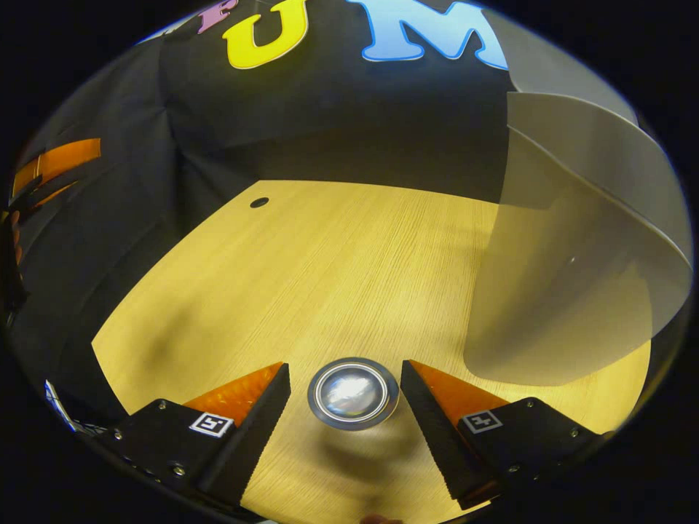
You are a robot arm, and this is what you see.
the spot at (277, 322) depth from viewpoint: 31.1 cm
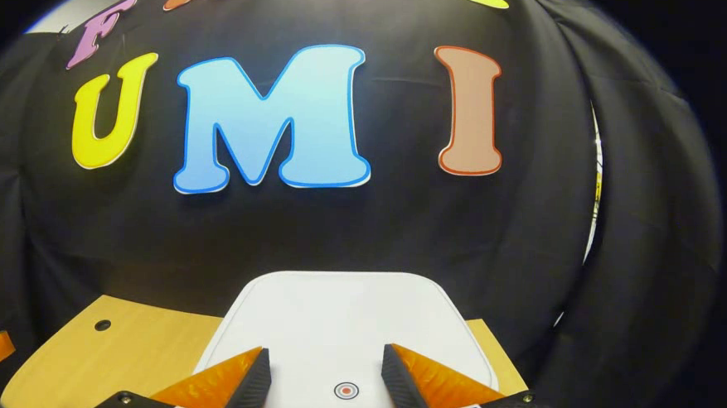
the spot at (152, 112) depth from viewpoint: 39.4 cm
